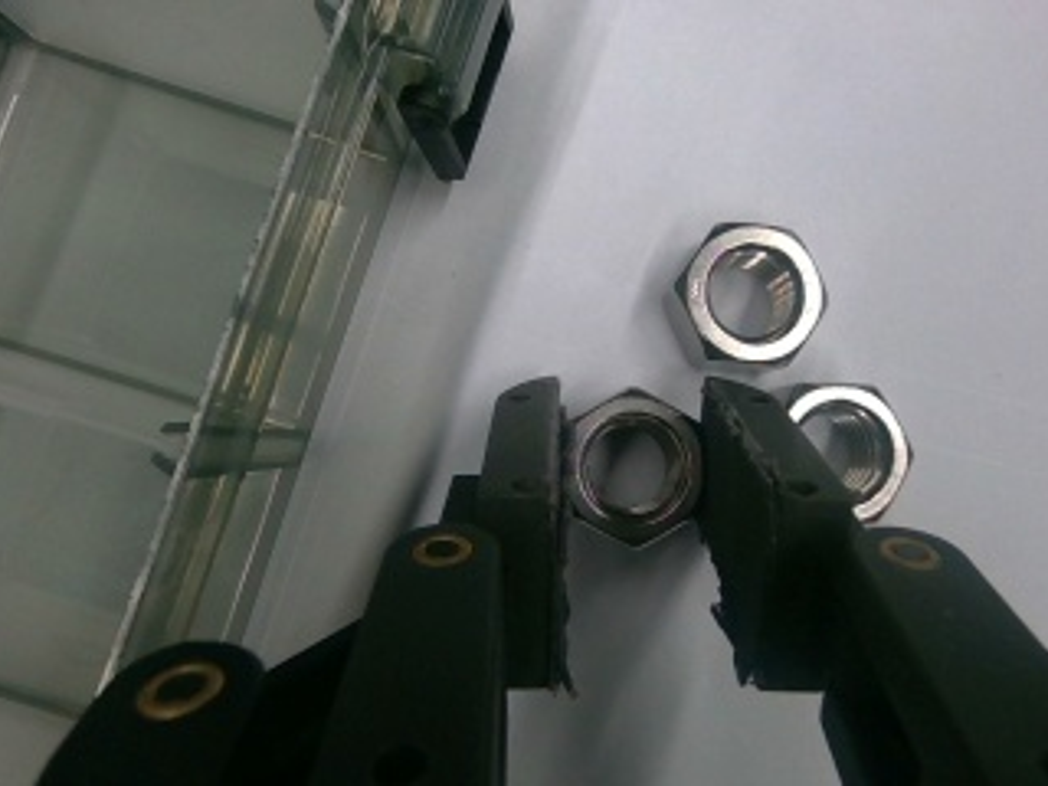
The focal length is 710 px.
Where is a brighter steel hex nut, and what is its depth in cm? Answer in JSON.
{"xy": [623, 528], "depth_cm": 9.3}
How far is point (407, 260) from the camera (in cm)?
11.1
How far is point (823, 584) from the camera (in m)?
0.062
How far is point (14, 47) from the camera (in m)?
0.107
